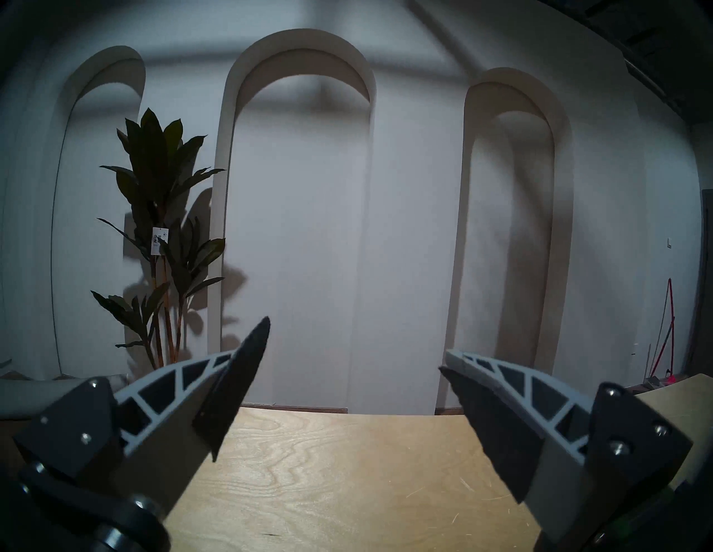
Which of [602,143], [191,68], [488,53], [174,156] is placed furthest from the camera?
[602,143]

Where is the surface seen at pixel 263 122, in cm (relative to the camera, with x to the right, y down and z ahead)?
(-51.8, -89.0, 148.4)

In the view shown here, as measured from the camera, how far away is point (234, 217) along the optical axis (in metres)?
1.520

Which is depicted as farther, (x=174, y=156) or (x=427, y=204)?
(x=427, y=204)

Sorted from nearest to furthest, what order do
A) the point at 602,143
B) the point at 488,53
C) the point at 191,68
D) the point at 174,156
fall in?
1. the point at 174,156
2. the point at 191,68
3. the point at 488,53
4. the point at 602,143

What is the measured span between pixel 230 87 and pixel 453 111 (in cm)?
122.4

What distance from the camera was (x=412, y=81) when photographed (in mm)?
1352

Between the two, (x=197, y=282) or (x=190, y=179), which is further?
(x=197, y=282)

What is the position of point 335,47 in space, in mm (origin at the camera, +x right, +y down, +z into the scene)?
(-99, -1318, 1397)

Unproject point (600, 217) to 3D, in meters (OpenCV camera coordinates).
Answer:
(1.625, -0.390, 1.533)

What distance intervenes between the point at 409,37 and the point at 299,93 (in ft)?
2.306

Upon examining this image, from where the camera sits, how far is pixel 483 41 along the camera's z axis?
4.480 feet

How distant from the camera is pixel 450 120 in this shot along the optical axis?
1389 millimetres

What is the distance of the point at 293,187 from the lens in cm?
153.3

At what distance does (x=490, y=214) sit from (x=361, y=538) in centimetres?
180.3

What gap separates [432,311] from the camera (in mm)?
1471

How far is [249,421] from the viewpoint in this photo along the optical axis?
349 millimetres

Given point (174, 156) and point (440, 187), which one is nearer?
point (174, 156)

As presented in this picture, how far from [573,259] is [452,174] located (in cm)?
96.0

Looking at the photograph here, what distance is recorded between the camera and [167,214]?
1240 millimetres

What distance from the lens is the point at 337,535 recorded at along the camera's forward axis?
0.647 ft

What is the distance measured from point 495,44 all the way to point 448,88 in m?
0.513

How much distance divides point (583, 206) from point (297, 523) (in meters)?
2.106
